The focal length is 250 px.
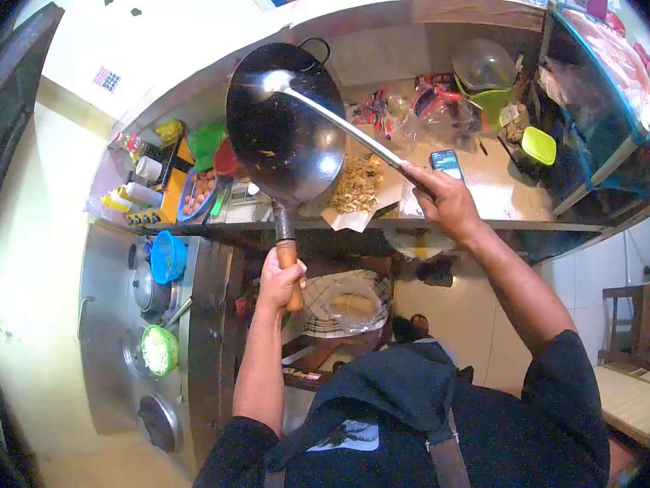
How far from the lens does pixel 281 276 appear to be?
428mm

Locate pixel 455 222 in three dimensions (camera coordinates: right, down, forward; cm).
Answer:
(18.2, -3.0, 31.6)

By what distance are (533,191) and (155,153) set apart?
1.419 meters

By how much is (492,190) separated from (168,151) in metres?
1.233

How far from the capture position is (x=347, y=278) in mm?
1004

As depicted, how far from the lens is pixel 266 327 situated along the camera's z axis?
1.374 feet

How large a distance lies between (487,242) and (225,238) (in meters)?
1.021

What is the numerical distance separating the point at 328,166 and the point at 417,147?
0.904 feet

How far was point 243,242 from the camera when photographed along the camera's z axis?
1.204m

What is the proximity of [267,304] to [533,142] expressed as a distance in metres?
0.708

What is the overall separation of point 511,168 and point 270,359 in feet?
2.519

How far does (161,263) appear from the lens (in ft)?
3.036

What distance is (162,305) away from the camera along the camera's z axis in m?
0.949

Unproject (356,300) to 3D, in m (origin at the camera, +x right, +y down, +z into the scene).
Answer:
(0.123, 0.221, 0.970)

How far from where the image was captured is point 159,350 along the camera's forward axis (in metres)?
0.808

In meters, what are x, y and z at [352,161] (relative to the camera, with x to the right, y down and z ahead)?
(0.084, -0.248, 0.724)

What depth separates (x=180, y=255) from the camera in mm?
939

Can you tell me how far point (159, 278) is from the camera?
0.928m
